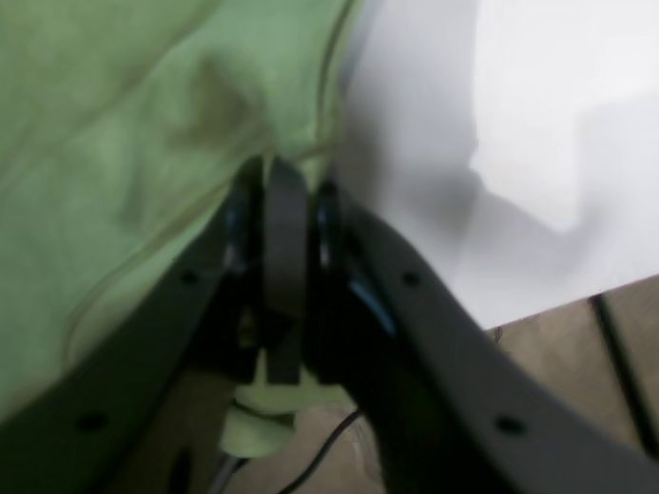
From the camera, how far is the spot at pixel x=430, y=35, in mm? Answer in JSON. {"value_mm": 146}
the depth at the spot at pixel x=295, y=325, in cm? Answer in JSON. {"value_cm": 9}
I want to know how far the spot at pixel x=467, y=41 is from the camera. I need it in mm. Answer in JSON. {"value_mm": 144}
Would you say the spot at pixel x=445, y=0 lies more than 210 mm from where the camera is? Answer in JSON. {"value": false}
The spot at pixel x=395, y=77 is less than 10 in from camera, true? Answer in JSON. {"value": true}
